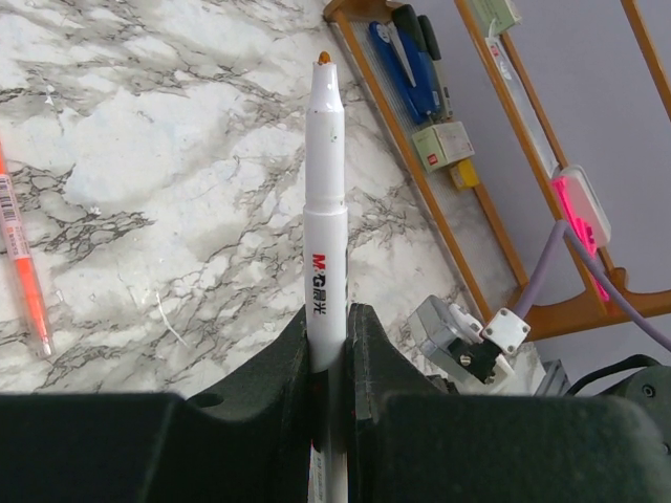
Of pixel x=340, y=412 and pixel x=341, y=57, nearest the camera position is pixel x=340, y=412.
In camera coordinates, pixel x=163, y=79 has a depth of 36.4 cm.
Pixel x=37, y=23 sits 30.5 cm from the camera.
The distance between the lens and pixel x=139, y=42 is 36.0 cm.
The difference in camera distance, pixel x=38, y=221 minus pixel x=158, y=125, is -8.0 cm.
